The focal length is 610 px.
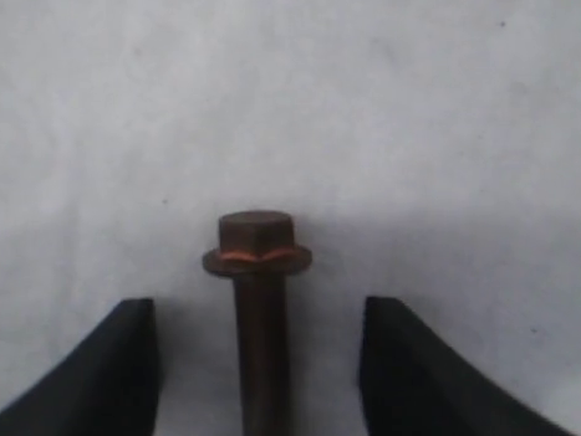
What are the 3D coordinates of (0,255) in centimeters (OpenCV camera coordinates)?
(-5.7, 0.7, 11.9)

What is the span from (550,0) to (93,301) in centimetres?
10.8

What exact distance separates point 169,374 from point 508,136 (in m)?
0.083

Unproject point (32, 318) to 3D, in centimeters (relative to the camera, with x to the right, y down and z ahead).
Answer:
(-5.1, 2.0, 12.1)

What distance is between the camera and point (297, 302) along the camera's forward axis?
125 millimetres

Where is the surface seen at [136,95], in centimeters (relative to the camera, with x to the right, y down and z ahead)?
(-3.0, -2.4, 11.8)

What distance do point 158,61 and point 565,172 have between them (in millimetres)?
84

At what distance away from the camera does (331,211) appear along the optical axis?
0.406 feet

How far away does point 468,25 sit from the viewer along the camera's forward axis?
12.2 centimetres

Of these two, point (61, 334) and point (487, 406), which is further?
point (61, 334)

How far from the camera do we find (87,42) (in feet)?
0.380

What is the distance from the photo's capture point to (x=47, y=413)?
78 millimetres

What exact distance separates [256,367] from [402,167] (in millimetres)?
48

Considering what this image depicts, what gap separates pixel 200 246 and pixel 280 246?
2.5 cm

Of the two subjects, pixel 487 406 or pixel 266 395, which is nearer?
pixel 487 406

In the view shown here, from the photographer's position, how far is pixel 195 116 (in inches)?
4.69

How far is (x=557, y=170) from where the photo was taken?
0.416 feet

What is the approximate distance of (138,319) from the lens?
105mm

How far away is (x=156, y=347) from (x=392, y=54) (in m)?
0.073

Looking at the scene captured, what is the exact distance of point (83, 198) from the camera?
119 millimetres
